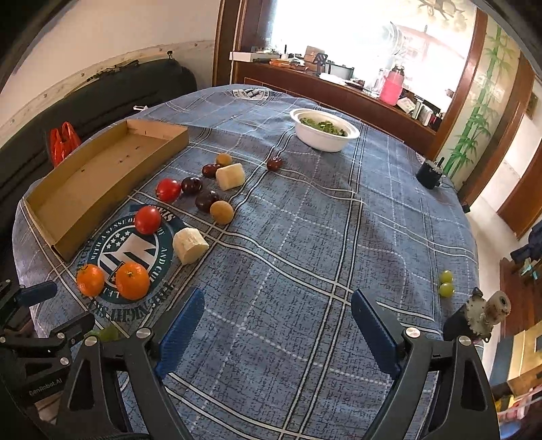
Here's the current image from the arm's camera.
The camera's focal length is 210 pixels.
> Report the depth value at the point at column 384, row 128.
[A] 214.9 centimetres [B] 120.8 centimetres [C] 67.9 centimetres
[C]
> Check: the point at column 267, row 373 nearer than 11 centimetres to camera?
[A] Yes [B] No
[B]
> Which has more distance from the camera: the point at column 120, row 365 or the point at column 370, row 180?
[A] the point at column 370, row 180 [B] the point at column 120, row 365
[A]
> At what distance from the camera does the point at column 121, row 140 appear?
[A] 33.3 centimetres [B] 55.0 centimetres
[A]
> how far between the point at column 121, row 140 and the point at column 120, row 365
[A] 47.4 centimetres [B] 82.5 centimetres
[A]
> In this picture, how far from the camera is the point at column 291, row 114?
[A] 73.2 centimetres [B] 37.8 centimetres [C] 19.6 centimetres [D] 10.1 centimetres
[B]
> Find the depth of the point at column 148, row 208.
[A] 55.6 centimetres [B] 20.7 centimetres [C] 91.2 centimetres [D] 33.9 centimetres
[B]
